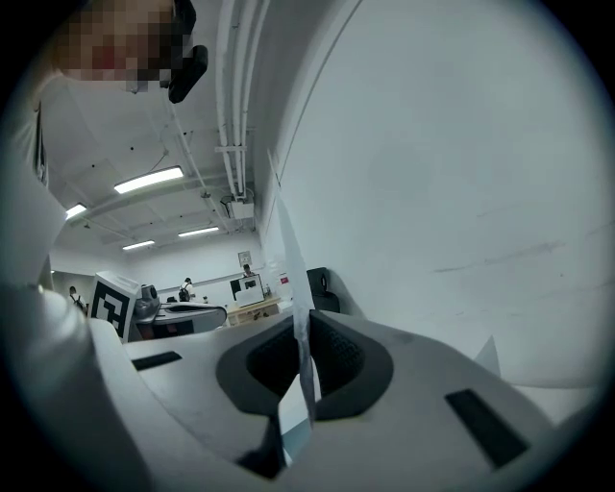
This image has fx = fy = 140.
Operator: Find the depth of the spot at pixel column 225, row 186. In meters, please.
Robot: The depth is 3.056 meters.
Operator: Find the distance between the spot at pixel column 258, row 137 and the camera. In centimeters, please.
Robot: Roughly 212.9 centimeters.
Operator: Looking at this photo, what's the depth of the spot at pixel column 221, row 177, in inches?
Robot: 113.6 inches.
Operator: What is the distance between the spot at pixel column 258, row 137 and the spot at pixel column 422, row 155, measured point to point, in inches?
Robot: It comes to 106.1 inches.
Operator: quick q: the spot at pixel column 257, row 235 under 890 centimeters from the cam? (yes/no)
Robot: yes
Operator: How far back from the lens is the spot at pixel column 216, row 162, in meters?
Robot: Somewhere near 2.536 meters.
